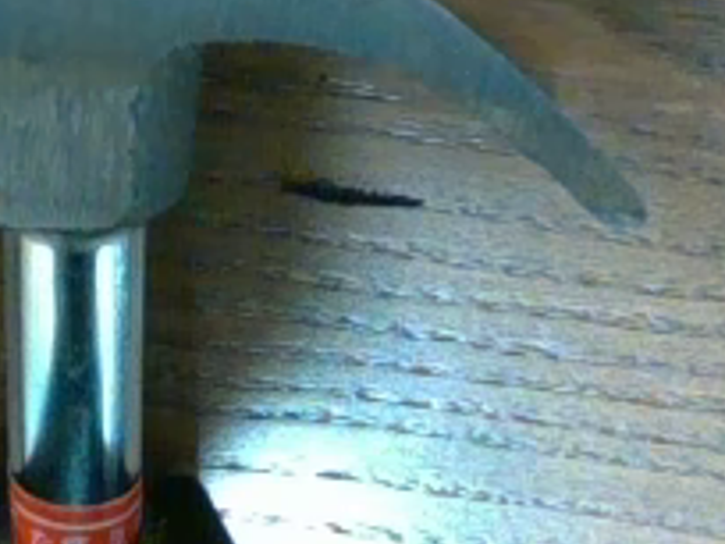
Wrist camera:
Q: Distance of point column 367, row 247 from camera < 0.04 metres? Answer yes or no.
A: no
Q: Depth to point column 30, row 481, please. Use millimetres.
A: about 79 millimetres
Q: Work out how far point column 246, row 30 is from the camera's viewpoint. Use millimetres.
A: about 71 millimetres
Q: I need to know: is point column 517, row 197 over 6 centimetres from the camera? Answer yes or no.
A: yes
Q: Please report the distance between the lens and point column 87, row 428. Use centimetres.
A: about 7.7 centimetres
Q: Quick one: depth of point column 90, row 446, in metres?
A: about 0.078 metres
